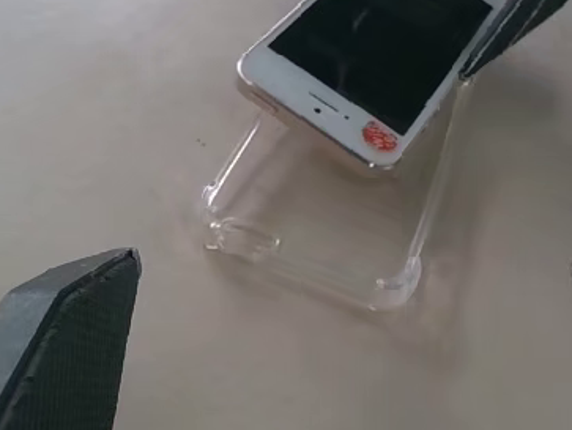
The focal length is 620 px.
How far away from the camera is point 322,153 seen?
8.04 inches

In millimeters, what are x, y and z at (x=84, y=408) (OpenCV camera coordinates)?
(-25, 24, 76)

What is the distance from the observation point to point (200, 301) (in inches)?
6.28

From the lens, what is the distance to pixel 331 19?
0.686 feet

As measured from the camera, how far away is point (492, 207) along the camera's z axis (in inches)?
7.76

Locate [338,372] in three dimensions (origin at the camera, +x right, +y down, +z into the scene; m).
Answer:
(0.013, 0.039, 0.151)

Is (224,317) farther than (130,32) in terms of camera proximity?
No

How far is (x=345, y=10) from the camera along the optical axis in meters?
0.214

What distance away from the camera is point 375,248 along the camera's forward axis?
18.0 cm

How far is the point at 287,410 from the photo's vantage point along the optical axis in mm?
142

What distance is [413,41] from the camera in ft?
0.705

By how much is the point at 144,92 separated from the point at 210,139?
0.030m

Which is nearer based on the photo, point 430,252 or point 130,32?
point 430,252

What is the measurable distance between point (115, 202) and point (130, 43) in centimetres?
7.6

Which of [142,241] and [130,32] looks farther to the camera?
[130,32]

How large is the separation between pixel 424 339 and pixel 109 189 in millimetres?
97

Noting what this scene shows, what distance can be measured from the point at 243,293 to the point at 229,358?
20 millimetres
